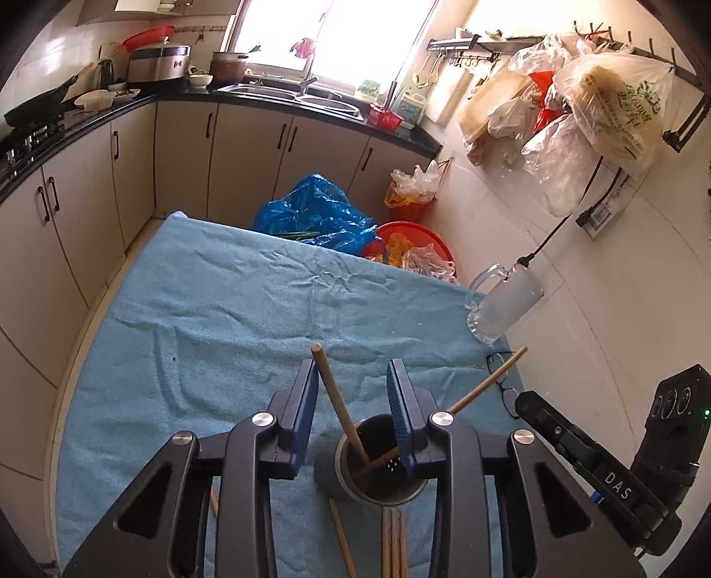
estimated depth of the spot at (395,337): 42 cm
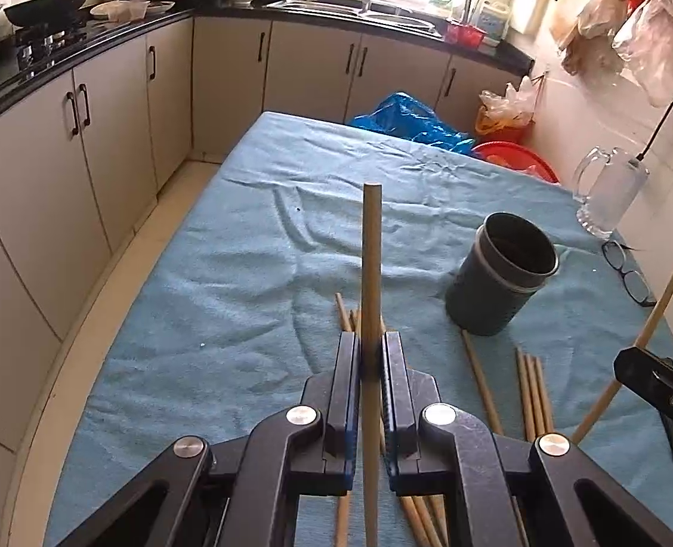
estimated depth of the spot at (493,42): 143 cm
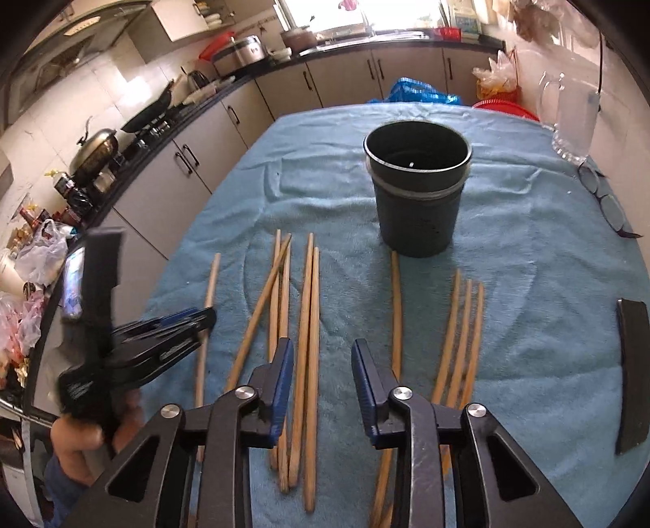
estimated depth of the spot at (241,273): 27 cm
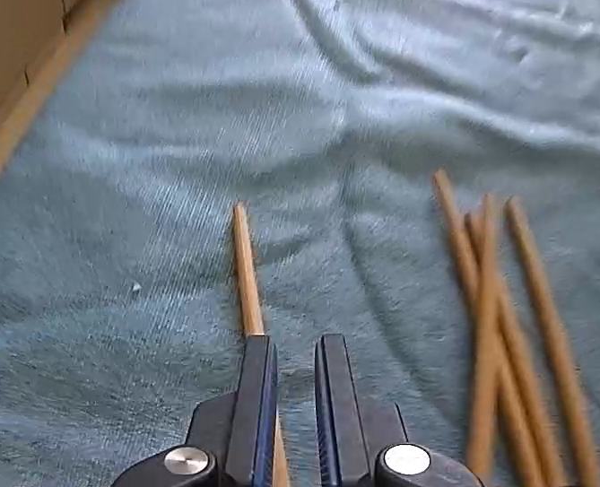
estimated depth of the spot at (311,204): 23 cm
